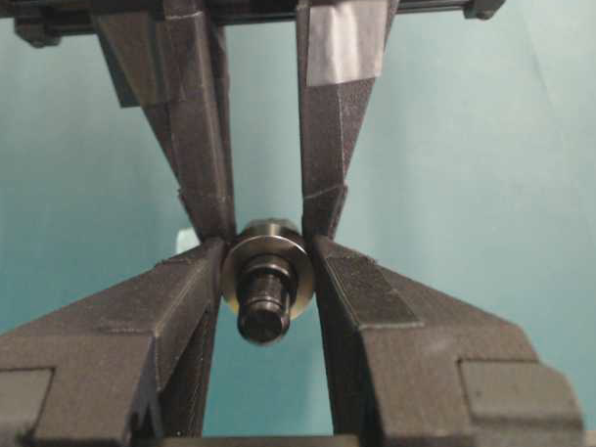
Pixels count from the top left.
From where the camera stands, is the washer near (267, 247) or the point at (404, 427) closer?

the point at (404, 427)

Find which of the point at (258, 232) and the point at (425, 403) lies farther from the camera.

the point at (258, 232)

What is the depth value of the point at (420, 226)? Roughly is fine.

~260 millimetres

